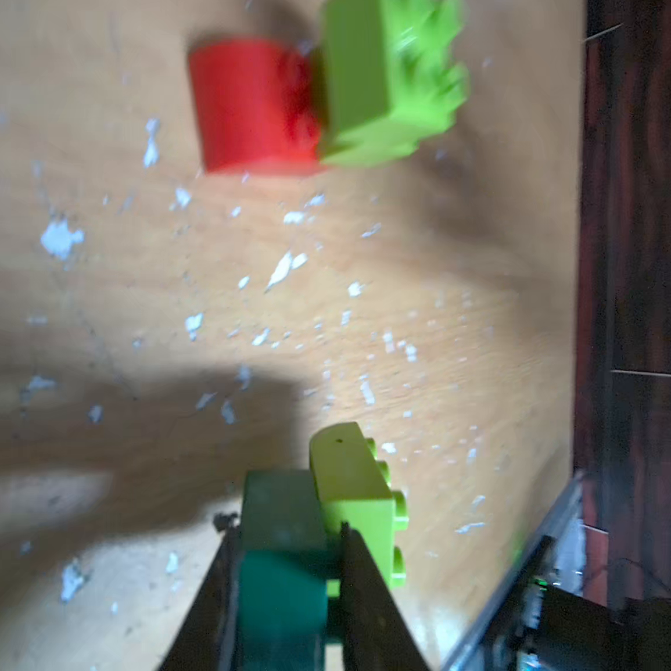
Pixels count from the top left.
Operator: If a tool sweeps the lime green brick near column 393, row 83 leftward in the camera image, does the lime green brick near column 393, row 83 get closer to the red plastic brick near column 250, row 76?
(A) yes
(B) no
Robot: (A)
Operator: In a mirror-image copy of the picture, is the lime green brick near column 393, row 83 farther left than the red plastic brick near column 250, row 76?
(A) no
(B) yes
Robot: (B)
